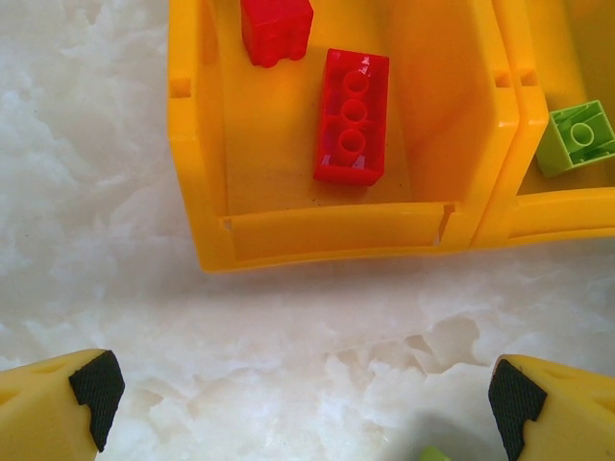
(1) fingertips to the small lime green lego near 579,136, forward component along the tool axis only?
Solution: 5 inches
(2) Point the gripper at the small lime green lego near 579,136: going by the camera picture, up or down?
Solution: up
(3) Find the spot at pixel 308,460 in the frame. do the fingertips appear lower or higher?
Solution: higher
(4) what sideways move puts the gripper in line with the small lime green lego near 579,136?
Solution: 6 inches right
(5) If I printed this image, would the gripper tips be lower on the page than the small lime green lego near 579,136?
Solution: yes
